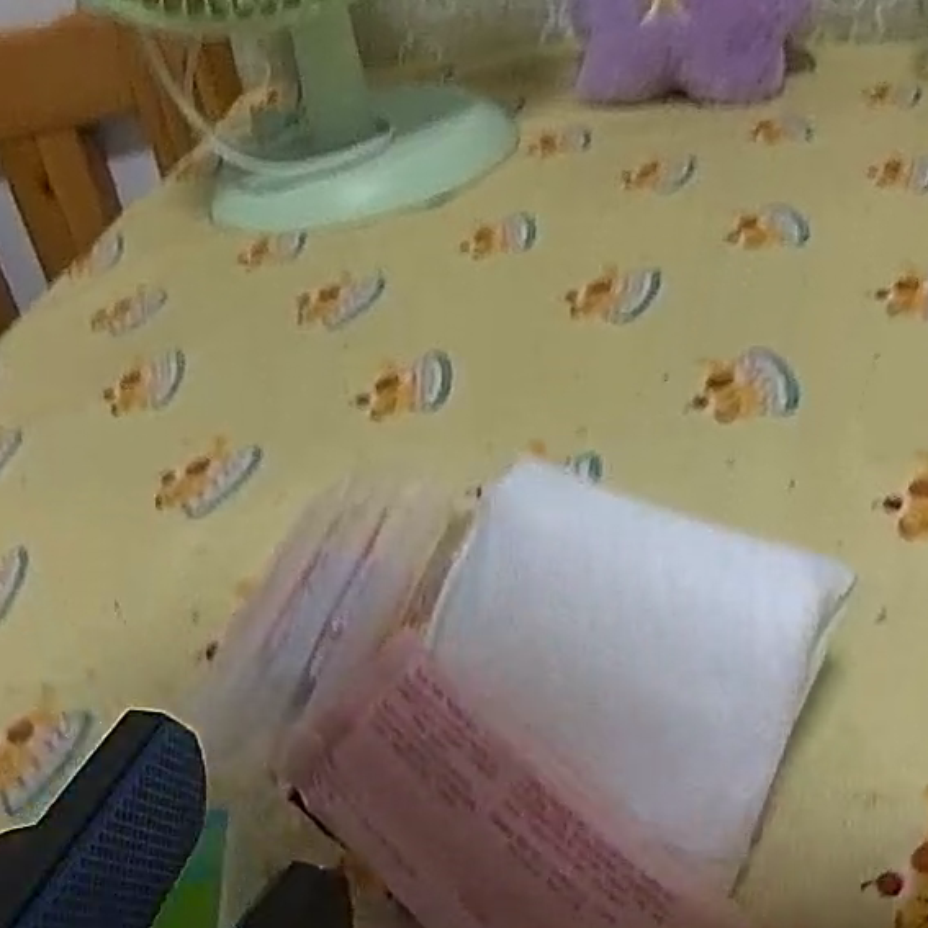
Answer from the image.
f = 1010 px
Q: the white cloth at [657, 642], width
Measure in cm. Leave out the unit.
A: 6.8
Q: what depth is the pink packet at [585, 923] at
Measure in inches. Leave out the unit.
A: 6.2
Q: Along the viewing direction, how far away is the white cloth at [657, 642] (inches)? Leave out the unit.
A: 6.8
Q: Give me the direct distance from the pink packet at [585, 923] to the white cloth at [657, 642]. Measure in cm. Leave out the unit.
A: 5.1
